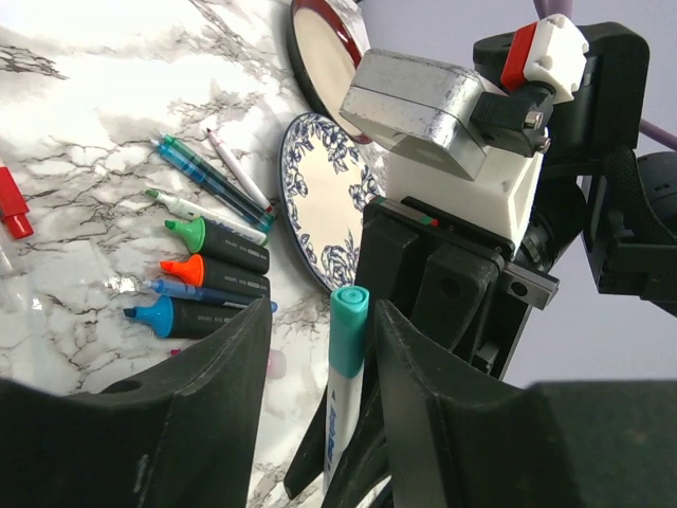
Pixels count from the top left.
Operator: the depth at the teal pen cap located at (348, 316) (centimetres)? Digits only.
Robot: 12.7
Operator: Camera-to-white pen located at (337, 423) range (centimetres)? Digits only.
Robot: 15.6
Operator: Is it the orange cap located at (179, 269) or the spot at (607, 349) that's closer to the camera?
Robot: orange cap located at (179, 269)
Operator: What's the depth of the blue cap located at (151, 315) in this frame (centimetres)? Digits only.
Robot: 24.4
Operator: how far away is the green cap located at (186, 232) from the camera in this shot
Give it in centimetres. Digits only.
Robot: 28.1
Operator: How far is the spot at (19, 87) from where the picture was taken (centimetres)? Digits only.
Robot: 22.2
